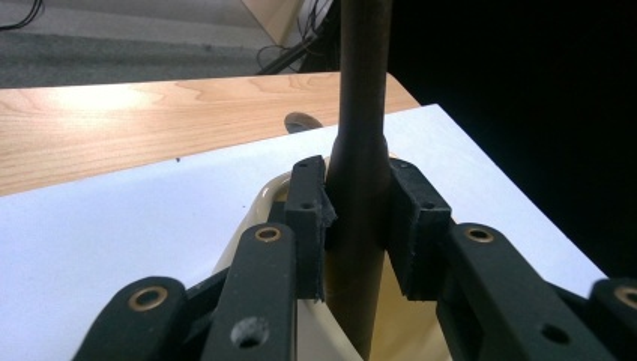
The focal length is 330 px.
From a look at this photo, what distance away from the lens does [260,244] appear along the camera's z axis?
0.228ft

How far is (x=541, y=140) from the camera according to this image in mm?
957

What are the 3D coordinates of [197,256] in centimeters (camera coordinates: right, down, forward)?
(-7.2, 4.5, 19.4)

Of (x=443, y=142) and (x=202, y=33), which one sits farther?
(x=202, y=33)

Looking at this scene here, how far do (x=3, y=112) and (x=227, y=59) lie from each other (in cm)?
146.5

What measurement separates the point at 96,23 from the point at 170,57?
0.304 metres

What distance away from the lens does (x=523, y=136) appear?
98.9cm

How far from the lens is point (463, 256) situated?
6.7cm

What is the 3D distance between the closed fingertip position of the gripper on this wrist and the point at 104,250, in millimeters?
144

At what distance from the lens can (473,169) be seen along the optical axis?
41.9 centimetres

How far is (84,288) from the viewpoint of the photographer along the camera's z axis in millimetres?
160

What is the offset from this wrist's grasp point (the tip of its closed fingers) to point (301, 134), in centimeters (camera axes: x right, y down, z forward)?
(-2.6, -4.5, 19.6)

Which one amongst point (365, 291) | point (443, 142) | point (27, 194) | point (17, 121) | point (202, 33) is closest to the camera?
point (365, 291)

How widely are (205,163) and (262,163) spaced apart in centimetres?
4.5

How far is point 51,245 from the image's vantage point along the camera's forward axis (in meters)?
0.164

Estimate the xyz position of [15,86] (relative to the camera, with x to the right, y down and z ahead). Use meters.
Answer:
(-0.943, -0.294, 1.009)

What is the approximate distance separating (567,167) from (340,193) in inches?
43.10

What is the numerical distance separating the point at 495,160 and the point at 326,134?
0.941 metres

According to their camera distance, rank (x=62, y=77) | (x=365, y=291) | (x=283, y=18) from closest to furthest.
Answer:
1. (x=365, y=291)
2. (x=62, y=77)
3. (x=283, y=18)

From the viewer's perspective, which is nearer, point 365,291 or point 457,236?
point 457,236

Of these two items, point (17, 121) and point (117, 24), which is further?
point (117, 24)

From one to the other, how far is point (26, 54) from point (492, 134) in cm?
157.5

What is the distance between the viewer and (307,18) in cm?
178.0

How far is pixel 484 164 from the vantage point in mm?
440

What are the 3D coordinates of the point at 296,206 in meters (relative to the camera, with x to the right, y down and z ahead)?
(-0.005, 0.006, 0.079)

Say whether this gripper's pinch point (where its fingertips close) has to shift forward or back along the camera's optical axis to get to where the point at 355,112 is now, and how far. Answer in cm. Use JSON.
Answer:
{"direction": "back", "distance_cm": 2.6}

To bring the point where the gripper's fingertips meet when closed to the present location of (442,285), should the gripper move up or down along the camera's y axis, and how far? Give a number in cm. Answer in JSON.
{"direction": "down", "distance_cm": 2.3}
